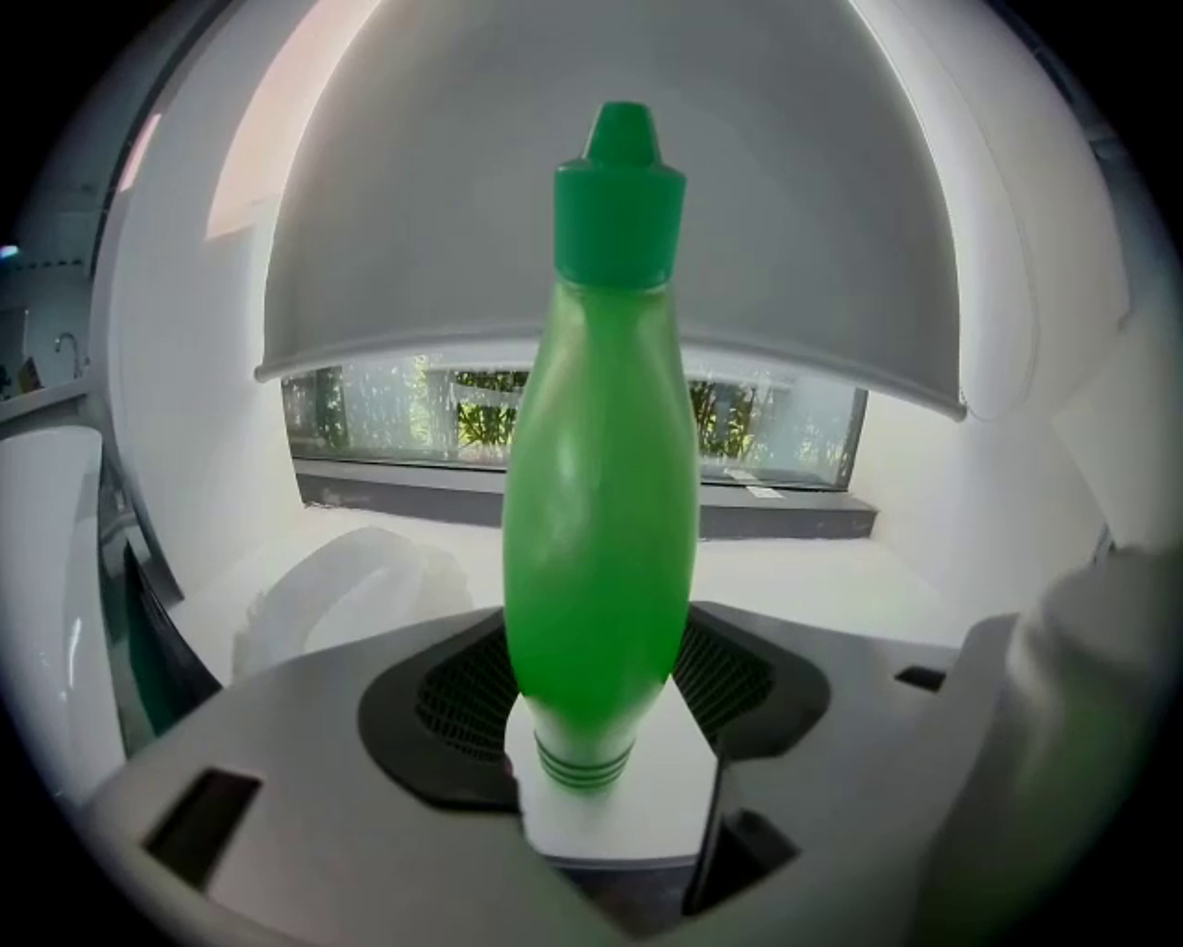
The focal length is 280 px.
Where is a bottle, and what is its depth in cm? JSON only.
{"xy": [603, 535], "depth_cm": 6.3}
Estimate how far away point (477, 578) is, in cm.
24.3
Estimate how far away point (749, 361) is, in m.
0.165
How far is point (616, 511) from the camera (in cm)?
6.3
